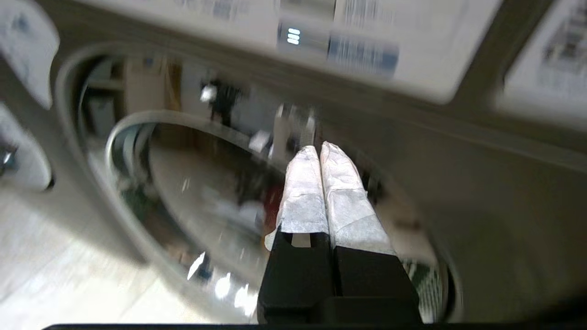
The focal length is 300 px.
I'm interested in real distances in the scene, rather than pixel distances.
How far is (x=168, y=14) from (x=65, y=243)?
1.205 metres

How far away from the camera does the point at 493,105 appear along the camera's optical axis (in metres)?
0.141

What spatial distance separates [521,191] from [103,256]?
1.202 m

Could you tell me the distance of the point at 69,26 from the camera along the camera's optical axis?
23.9 cm

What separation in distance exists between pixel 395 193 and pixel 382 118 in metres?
0.065

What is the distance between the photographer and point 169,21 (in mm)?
186

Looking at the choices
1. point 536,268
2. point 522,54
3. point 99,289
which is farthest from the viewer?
point 99,289

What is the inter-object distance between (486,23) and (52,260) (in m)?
1.327

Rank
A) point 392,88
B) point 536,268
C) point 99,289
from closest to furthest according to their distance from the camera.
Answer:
point 392,88, point 536,268, point 99,289

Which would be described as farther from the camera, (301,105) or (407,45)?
(301,105)

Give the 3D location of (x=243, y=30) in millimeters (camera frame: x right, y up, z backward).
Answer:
(-28, 76, -167)

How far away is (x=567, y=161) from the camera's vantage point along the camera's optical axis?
147mm

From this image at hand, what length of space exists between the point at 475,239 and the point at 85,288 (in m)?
1.140

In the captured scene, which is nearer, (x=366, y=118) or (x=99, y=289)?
(x=366, y=118)

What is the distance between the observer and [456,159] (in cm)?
17.2

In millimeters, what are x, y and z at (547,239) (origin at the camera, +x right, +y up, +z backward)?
(162, -47, -186)

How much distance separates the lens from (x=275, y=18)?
6.03 inches

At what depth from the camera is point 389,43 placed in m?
0.139

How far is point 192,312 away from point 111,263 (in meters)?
0.360

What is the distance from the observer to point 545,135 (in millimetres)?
142

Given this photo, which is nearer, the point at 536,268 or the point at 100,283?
the point at 536,268

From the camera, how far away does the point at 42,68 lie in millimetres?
320

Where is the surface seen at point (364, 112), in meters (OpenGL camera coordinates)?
(0.042, 0.031, -0.173)
